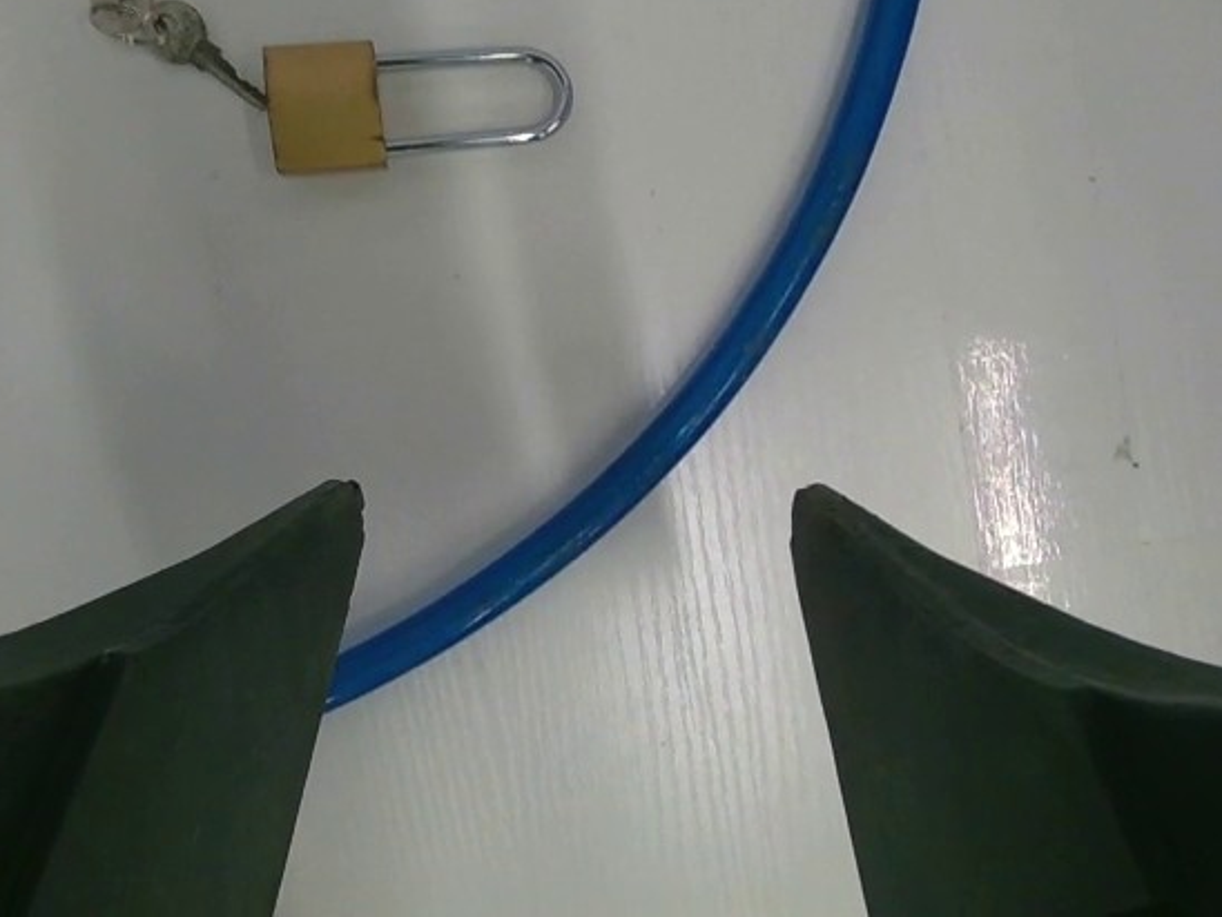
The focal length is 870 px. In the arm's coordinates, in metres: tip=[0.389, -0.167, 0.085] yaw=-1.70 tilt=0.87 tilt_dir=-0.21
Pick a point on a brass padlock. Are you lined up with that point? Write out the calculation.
Brass padlock: at (322, 108)
Going straight down, the gripper lands at: (549, 462)
Error right in the picture ≈ -0.054 m
Error up in the picture ≈ 0.085 m
Picture right, in the arm's axes = (cos(yaw), sin(yaw)) = (cos(-1.70), sin(-1.70)) = (-0.129, -0.992)
Picture up, in the arm's axes = (-sin(yaw), cos(yaw)) = (0.992, -0.129)
Move = error right · picture right + error up · picture up = -0.054 · (-0.129, -0.992) + 0.085 · (0.992, -0.129) = (0.091, 0.043) m
Goal = tip + move = (0.389, -0.167) + (0.091, 0.043) = (0.480, -0.124) m
Length of the move = √(0.091² + 0.043²) = 0.101 m
Lined up (within 0.02 m)? 0.101 ≥ 0.02, so no
